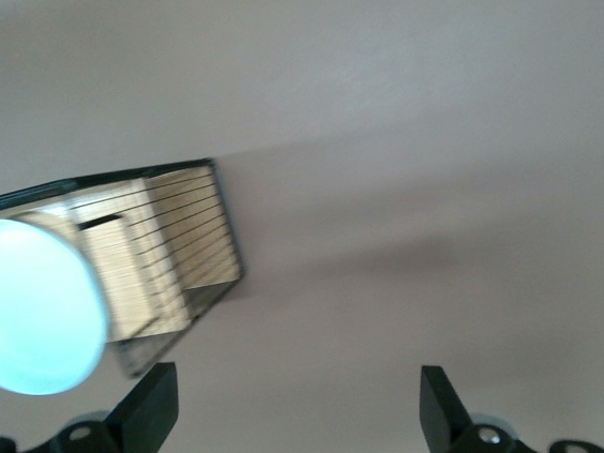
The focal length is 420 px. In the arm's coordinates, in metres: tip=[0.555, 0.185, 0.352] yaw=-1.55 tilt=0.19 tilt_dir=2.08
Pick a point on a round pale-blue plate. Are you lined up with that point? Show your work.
Round pale-blue plate: pixel (33, 304)
Where the gripper would land: (366, 216)
Offset right in the image ≈ -0.322 m
Offset up in the image ≈ -0.065 m
Image right, in the arm's axes = (cos(yaw), sin(yaw)) = (cos(-1.55), sin(-1.55)) = (0.021, -1.000)
Image up, in the arm's axes = (-sin(yaw), cos(yaw)) = (1.000, 0.021)
Move = offset right × image right + offset up × image up = -0.322 × (0.021, -1.000) + (-0.065) × (1.000, 0.021) = (-0.072, 0.321) m
Target = tip + move = (0.555, 0.185) + (-0.072, 0.321) = (0.483, 0.506) m
Length of the move = √((-0.072)² + 0.321²) = 0.329 m
Lined up (within 0.02 m)? 0.329 ≥ 0.02, so no
